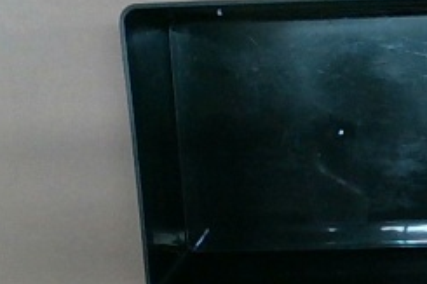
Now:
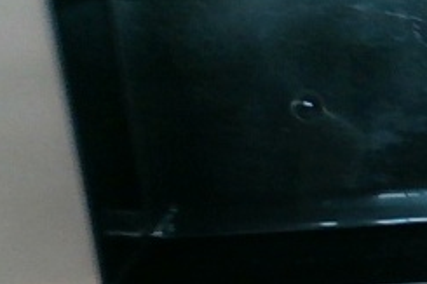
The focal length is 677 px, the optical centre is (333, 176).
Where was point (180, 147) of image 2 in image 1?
[223, 167]
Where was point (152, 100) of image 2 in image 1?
[201, 123]
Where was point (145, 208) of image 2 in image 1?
[187, 222]
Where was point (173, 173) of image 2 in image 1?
[214, 191]
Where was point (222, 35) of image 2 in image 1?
[267, 67]
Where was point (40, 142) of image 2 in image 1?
[96, 157]
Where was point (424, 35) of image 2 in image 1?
out of view
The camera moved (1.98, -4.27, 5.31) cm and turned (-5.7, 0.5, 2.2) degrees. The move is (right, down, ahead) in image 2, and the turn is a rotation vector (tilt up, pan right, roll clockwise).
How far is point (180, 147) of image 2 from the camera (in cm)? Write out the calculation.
In image 1: (223, 167)
Lens distortion: small
With the camera's turn undone = (223, 167) rotated by (5.7, -0.5, -2.2) degrees = (215, 104)
Shift in y = 104 − 147 = -43 px
Pixels from centre = 104 − 176 = -72 px
Depth = (focal length × move down − pixels from centre × move ahead) ÷ shift = (677 × (-4.27) − (-72) × 5.31) ÷ (-43) = (-2890.79 − (-382.32)) ÷ (-43) = -2508.47 ÷ (-43) = 58.3 cm
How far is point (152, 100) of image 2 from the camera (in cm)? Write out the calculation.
In image 1: (201, 123)
Lens distortion: small
With the camera's turn undone = (201, 123) rotated by (5.7, -0.5, -2.2) degrees = (190, 60)
Shift in y = 60 − 100 = -40 px
Pixels from centre = 60 − 176 = -116 px
Depth = (focal length × move down − pixels from centre × move ahead) ÷ shift = (677 × (-4.27) − (-116) × 5.31) ÷ (-40) = (-2890.79 − (-615.96)) ÷ (-40) = -2274.83 ÷ (-40) = 56.9 cm
